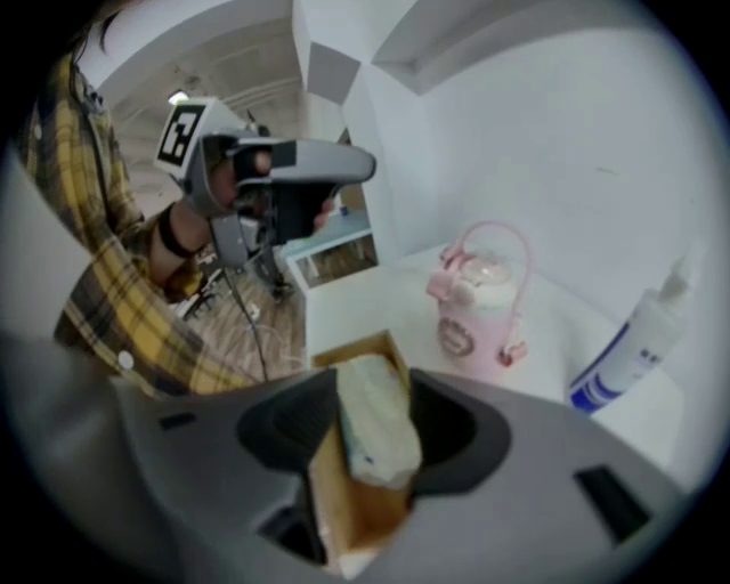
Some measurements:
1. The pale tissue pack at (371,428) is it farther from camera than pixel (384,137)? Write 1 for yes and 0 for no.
0
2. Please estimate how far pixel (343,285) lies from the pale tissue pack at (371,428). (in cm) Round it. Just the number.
45
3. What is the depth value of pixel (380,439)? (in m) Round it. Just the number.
0.13
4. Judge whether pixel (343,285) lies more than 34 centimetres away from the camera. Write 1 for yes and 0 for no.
1
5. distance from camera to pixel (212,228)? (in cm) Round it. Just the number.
13
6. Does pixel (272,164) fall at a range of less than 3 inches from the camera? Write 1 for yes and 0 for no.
0
